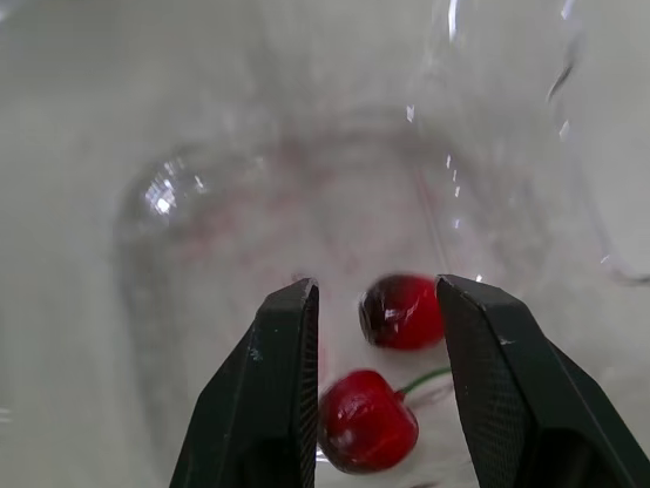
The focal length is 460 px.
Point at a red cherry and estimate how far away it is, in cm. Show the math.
Pixel: (367, 431)
Opposite edges: (336, 382), (390, 467)
Size in the image = √((390 - 336)² + (467 - 382)²) = 101 px
True size ≈ 3.0 cm
Distance = focal length · true size / size in the image = 460 · 3.0 / 101 = 13.7 cm
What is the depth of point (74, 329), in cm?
16.6
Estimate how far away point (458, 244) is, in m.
0.181
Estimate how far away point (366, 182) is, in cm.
18.4
